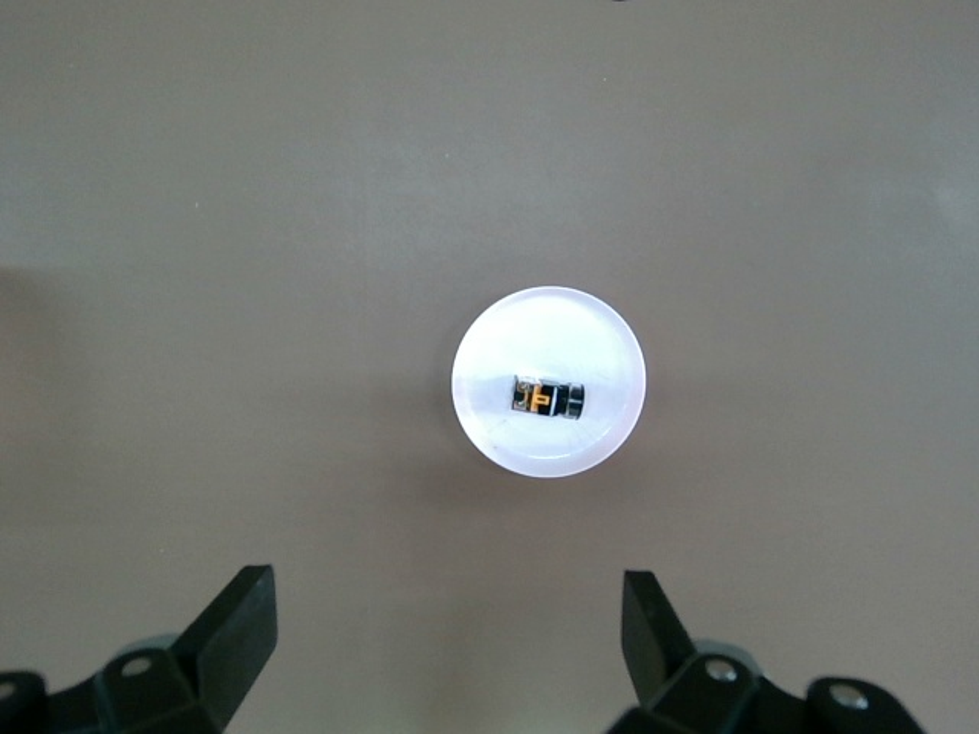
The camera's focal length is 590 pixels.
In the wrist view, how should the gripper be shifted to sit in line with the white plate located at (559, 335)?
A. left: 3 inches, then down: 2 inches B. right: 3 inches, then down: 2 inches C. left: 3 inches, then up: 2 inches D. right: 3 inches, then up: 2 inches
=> D
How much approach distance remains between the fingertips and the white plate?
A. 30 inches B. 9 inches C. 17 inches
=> C
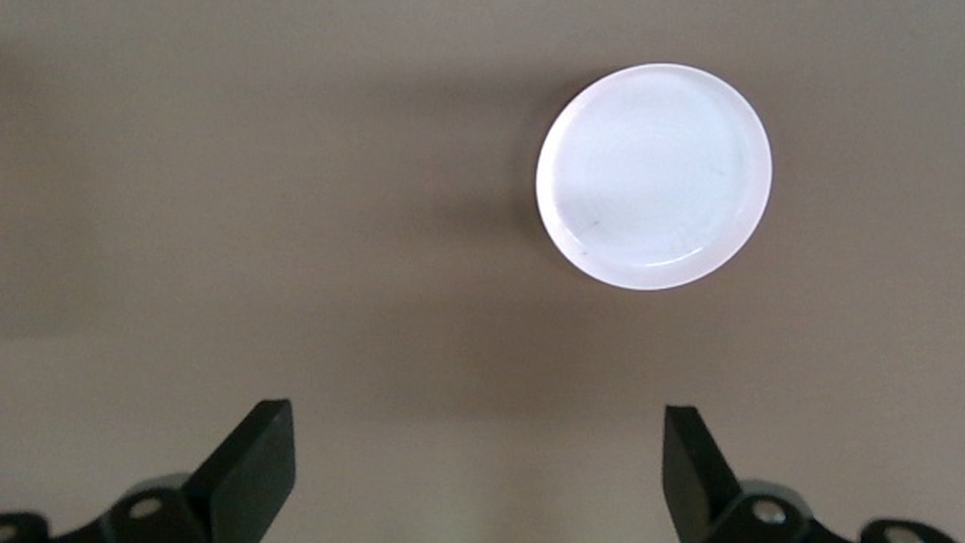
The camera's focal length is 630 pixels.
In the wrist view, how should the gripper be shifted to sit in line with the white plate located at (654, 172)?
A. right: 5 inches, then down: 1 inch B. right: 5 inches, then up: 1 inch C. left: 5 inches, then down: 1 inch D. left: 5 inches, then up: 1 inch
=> B
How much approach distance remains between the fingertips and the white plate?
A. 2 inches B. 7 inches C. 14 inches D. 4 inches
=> C
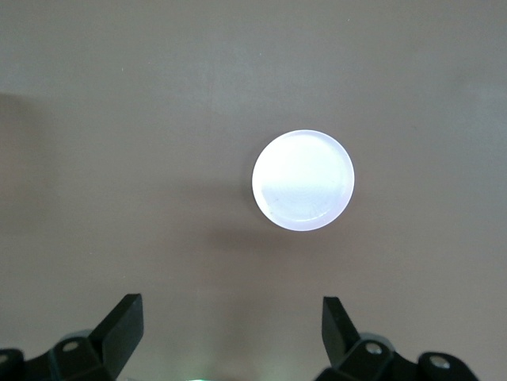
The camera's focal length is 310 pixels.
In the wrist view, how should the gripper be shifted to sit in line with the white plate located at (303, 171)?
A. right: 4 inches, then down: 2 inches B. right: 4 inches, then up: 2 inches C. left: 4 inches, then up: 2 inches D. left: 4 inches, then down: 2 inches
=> B
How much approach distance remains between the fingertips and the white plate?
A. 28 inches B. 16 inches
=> B
